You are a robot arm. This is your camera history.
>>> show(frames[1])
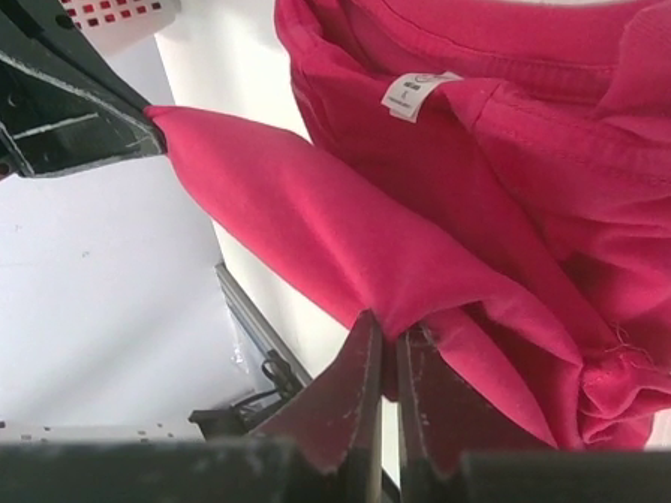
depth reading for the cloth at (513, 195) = 189 millimetres.
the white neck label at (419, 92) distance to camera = 205 millimetres.
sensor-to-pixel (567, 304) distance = 183 millimetres.
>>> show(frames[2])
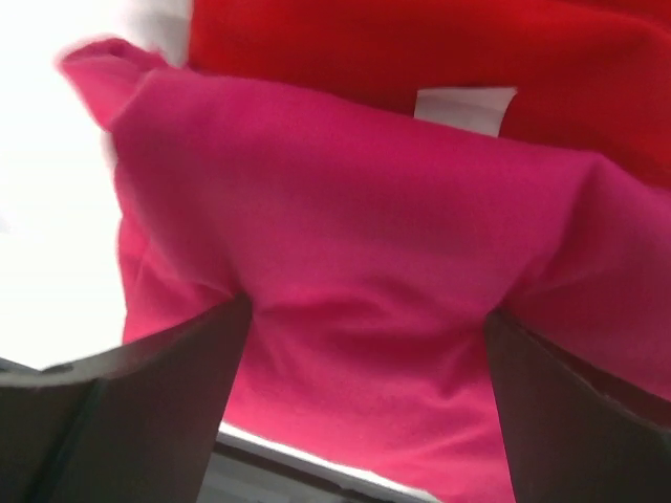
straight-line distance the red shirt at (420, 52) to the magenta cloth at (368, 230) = 51 millimetres.
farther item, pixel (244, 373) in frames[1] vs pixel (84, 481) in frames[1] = Pixel (244, 373) in frames[1].
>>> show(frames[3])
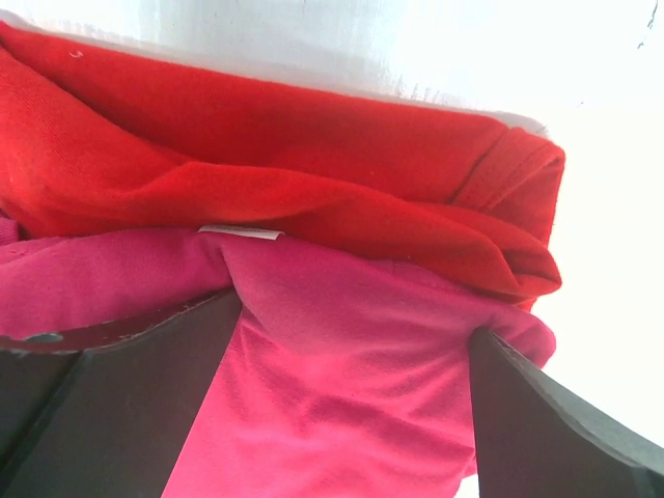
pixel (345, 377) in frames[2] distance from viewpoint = 153 millimetres.
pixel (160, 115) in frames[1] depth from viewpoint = 266 millimetres.
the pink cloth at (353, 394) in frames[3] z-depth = 145 millimetres.
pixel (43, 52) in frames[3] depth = 115 millimetres.
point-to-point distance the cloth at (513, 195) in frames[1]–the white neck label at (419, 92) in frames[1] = 50 millimetres.
